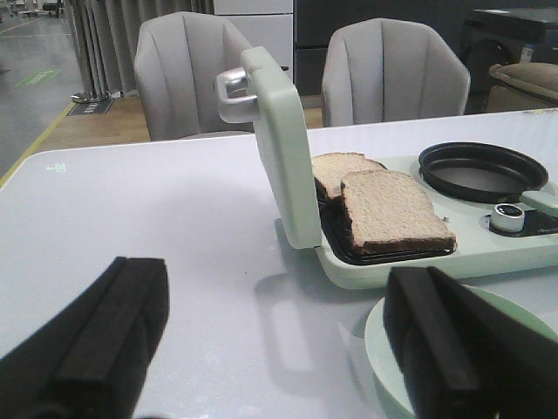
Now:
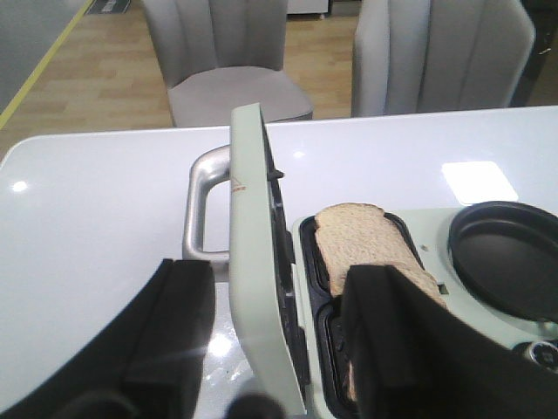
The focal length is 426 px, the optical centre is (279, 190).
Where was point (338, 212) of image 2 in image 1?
[327, 158]
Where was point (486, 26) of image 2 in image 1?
[429, 74]
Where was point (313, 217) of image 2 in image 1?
hidden
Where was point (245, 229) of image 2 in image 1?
[266, 79]
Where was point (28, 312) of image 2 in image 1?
[57, 252]
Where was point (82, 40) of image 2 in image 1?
[65, 136]
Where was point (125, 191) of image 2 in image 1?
[137, 177]
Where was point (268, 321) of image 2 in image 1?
[292, 111]
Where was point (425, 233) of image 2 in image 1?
[400, 168]
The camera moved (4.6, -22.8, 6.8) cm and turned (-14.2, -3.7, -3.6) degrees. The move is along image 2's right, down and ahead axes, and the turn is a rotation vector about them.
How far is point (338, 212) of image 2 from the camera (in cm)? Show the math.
Match in image 1: (327, 158)
Lens distortion: small
Corrected for the turn = (327, 158) rotated by (14.2, 3.7, 3.6) degrees = (364, 51)
Shift in y = 51 - 212 = -161 px
Pixels from centre = 51 - 190 = -139 px
Depth = (focal length × move down - pixels from centre × move ahead) / shift = (426 × (-22.8) - (-139) × 6.8) / (-161) = (-9712.8 - (-945.2)) / (-161) = -8767.6 / (-161) = 54.5 cm
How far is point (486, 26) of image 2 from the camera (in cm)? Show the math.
Match in image 1: (429, 74)
Lens distortion: small
Corrected for the turn = (429, 74) rotated by (14.2, 3.7, 3.6) degrees = (490, -43)
Shift in y = -43 - 26 = -69 px
Pixels from centre = -43 - 190 = -233 px
Depth = (focal length × move down - pixels from centre × move ahead) / shift = (426 × (-22.8) - (-233) × 6.8) / (-69) = (-9712.8 - (-1584.4)) / (-69) = -8128.4 / (-69) = 117.8 cm
